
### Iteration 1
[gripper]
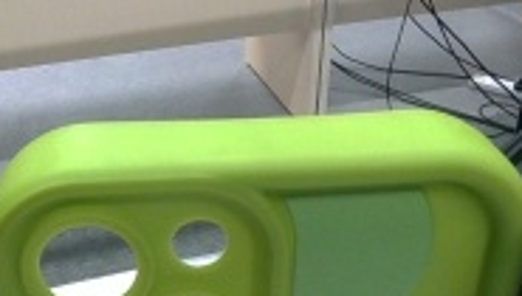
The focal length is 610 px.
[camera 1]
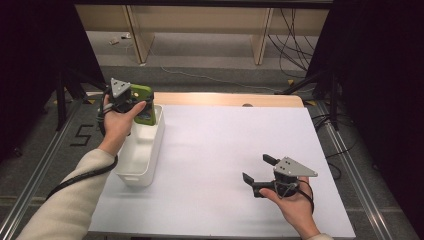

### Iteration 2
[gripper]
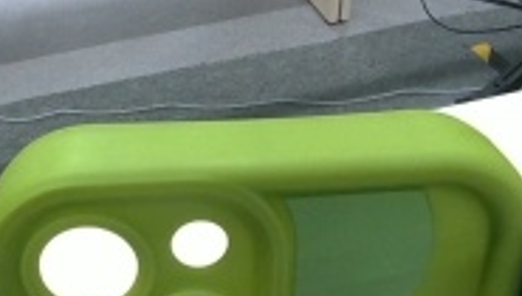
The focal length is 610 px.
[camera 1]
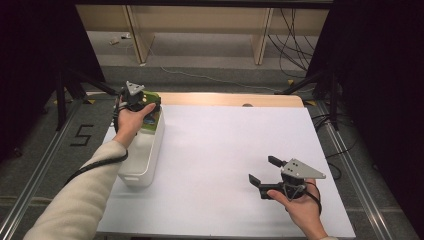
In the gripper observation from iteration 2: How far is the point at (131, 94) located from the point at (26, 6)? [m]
0.69 meters
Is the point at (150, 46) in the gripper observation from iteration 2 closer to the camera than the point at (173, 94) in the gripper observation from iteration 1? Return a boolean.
True
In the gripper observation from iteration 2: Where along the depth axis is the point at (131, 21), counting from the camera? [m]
1.87 meters
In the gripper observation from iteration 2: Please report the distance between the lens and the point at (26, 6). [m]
1.98 meters
